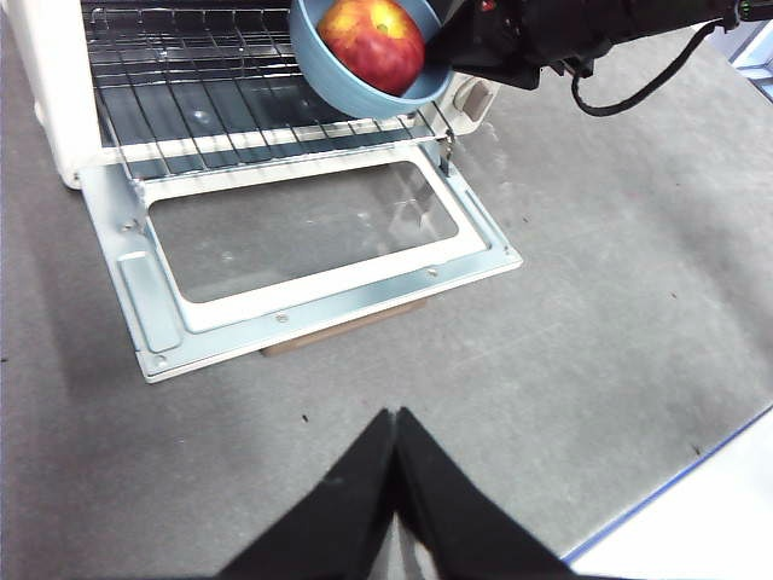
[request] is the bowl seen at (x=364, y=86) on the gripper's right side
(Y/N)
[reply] N
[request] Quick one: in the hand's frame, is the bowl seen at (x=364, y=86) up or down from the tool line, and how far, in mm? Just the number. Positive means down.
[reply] -70
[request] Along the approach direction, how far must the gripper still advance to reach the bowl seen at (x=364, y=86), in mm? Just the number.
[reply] 291
